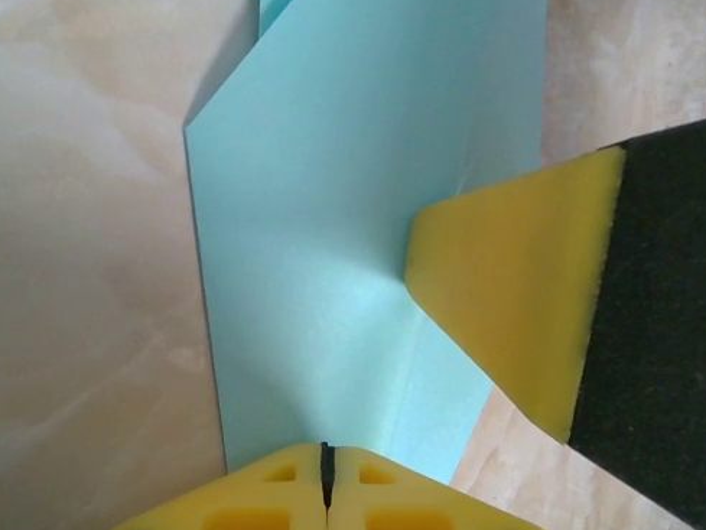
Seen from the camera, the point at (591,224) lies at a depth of 66 millimeters.
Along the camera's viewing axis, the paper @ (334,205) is 96 millimeters out.
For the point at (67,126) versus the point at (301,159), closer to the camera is the point at (67,126).
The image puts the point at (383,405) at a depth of 111 millimeters.
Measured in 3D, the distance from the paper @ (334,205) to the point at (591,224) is 43 millimeters.
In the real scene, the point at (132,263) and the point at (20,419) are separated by 23 millimeters, point to point.
